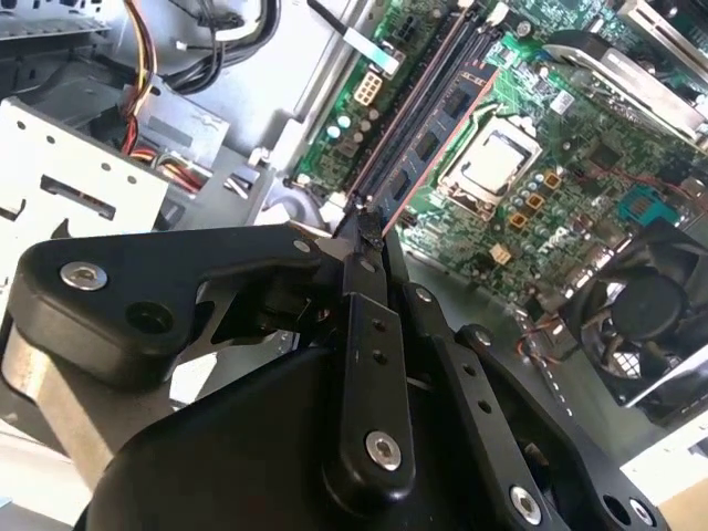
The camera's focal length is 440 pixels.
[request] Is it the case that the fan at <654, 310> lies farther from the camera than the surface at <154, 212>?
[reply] yes
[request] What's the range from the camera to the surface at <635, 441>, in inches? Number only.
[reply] 9.9
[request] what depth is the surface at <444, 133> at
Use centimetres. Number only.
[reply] 14.6
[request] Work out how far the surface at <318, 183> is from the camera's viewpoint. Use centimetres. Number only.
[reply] 32.4
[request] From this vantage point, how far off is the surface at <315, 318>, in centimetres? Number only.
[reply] 11.3
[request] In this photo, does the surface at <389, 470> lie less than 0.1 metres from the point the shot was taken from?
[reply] yes
